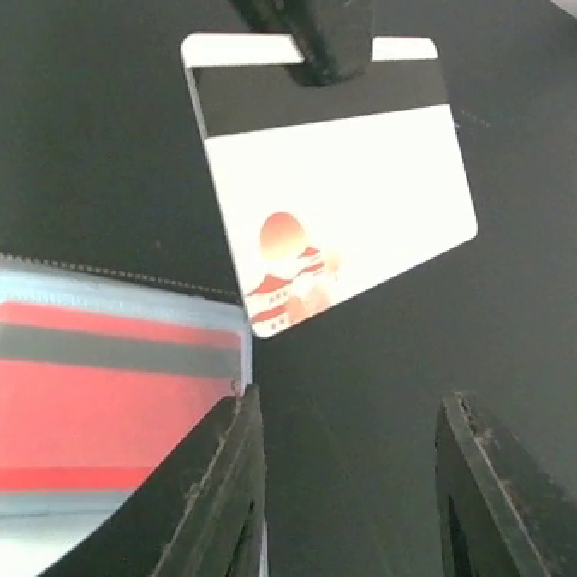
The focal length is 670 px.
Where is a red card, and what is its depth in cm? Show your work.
Pixel: (93, 394)
Endpoints: (96, 488), (121, 317)
Size in pixels = √((121 − 96)² + (488 − 317)²) = 173 px
True size ≈ 5.3 cm
Distance from the camera = focal length × true size ÷ size in pixels = 670 × 5.3 ÷ 173 = 20.5 cm
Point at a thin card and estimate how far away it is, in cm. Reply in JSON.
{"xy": [341, 184], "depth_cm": 13.6}
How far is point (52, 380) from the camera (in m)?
0.201
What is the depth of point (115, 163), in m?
0.272
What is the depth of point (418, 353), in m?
0.325
